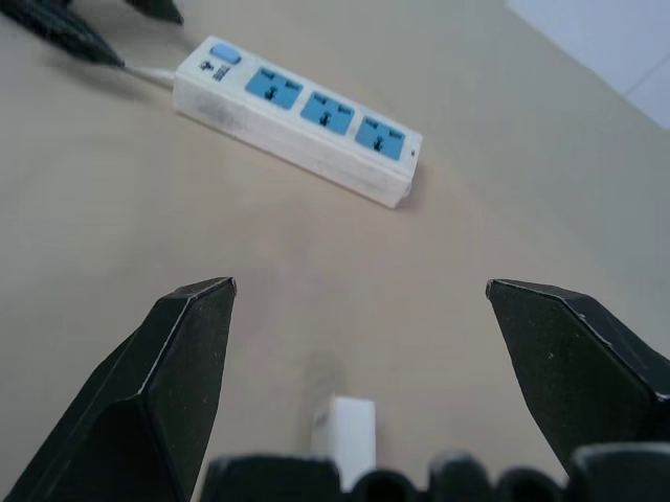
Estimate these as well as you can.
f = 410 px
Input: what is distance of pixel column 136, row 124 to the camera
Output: It's roughly 10.9 inches from the lens.
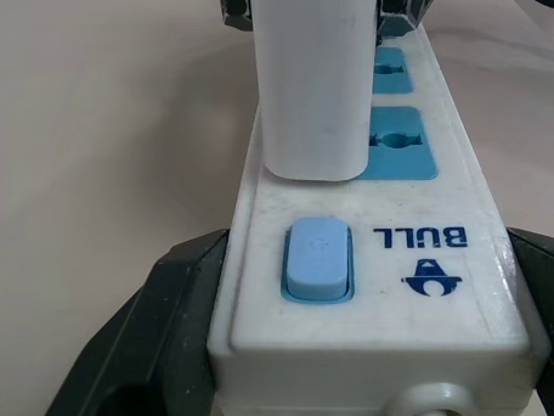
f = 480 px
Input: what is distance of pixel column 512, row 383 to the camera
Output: It's roughly 3.0 inches from the lens.
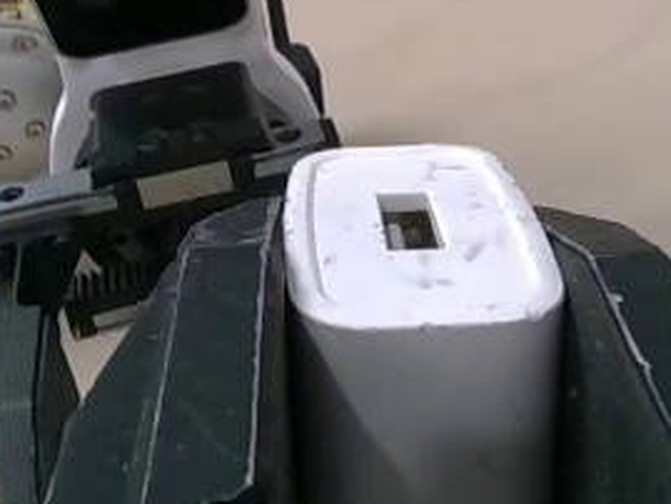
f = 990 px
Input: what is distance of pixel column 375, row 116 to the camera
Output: It's roughly 15.1 inches from the lens.
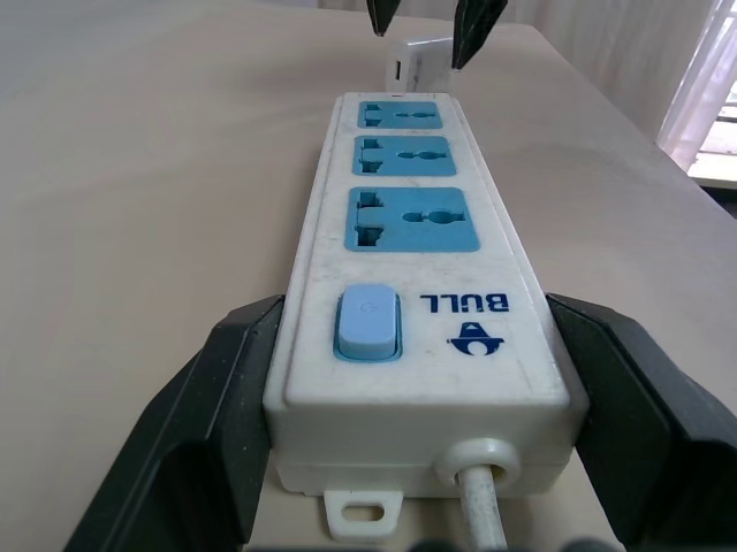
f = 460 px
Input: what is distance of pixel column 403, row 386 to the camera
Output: It's roughly 3.0 inches from the lens.
